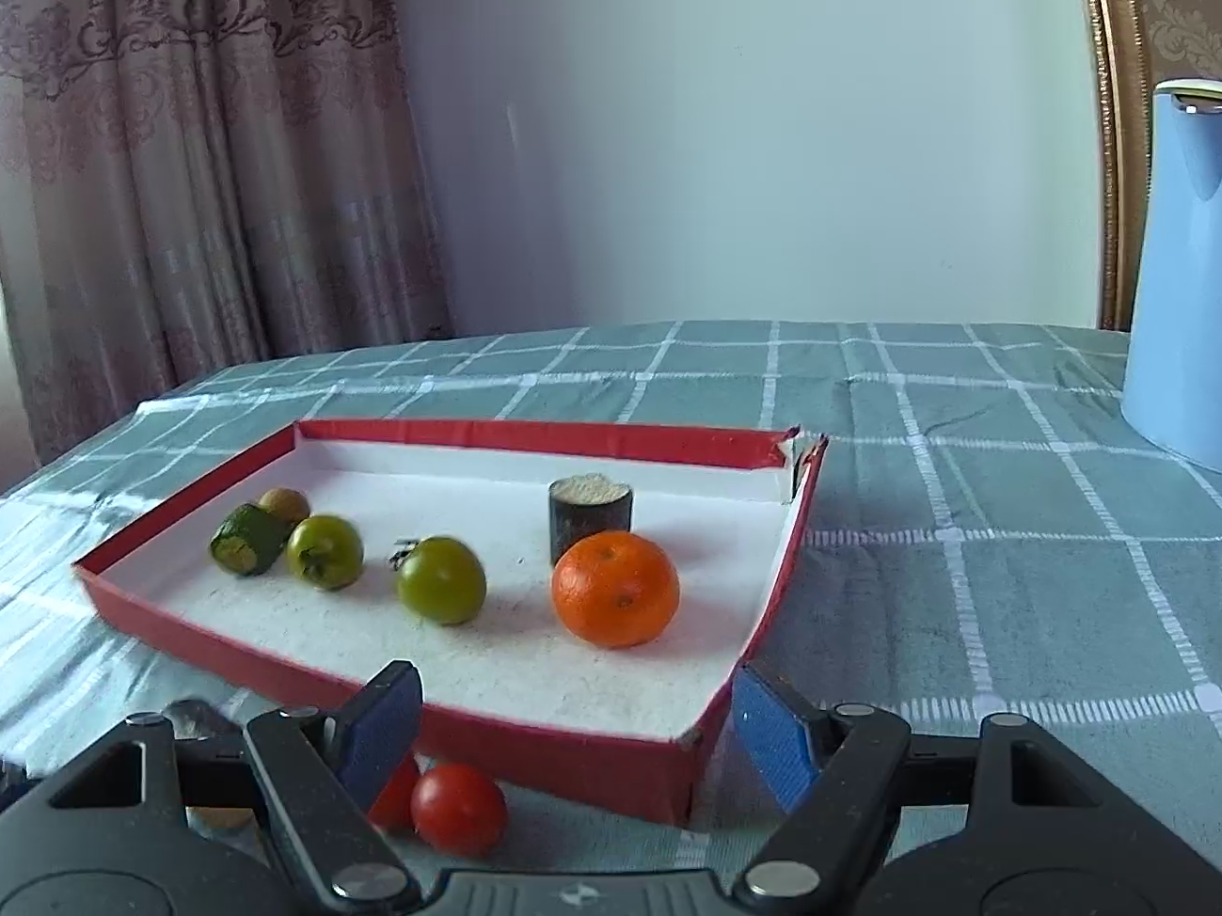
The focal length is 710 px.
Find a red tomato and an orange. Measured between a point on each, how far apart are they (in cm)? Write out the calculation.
Red tomato: at (456, 802), depth ≈ 17.3 cm
Orange: at (613, 586), depth ≈ 24.0 cm
Difference across the image ≈ 6.8 cm
Depth difference = 24.0 − 17.3 = 6.7 cm
Total distance = √(difference across the image² + depth difference²) = √(6.8² + 6.7²) = 9.5 cm
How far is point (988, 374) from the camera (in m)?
0.445
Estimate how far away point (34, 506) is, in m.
0.485
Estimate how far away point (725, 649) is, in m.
0.241
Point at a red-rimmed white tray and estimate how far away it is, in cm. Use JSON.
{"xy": [515, 671], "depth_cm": 24.9}
